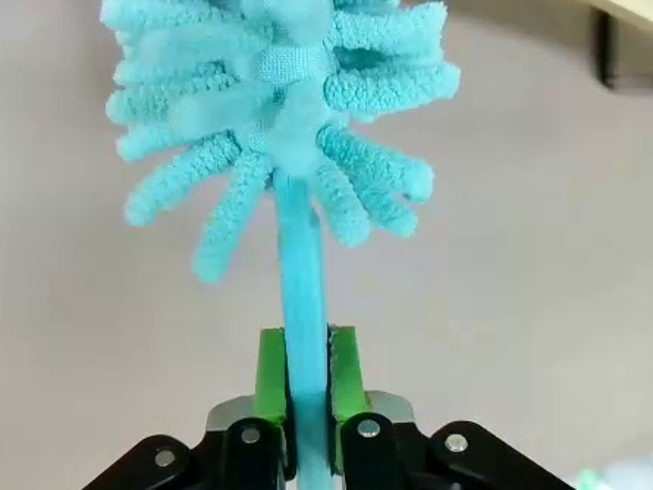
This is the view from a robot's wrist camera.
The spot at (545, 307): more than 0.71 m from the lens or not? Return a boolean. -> false
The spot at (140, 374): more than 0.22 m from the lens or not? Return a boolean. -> true
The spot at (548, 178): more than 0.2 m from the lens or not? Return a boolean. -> true
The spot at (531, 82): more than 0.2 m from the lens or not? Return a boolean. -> true
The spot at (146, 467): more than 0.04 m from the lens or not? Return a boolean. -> true
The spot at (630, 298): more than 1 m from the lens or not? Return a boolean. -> false
